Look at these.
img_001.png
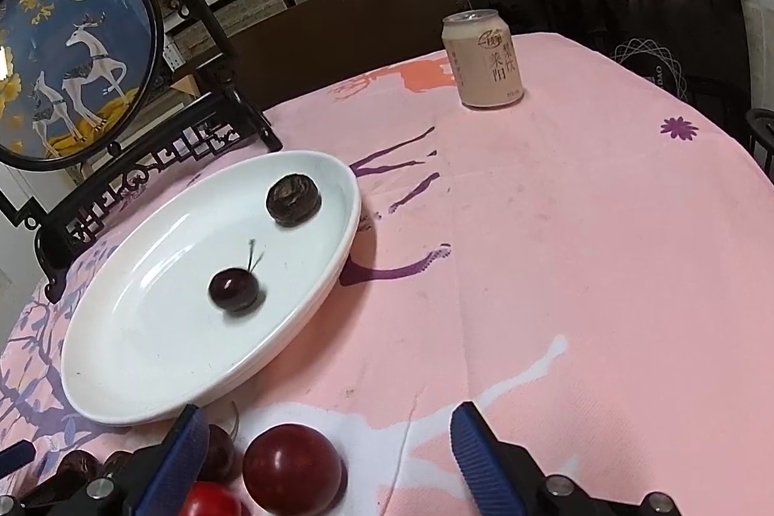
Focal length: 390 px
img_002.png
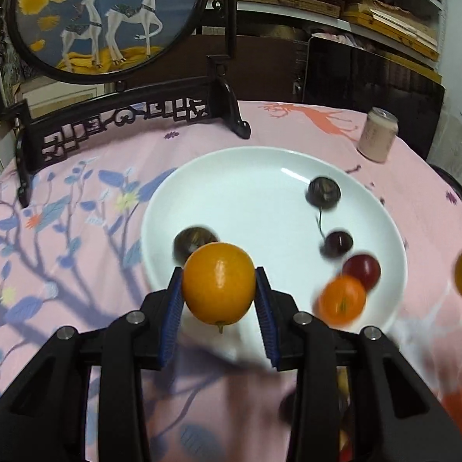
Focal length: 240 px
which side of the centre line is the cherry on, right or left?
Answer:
right
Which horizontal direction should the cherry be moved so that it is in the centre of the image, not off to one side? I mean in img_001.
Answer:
right
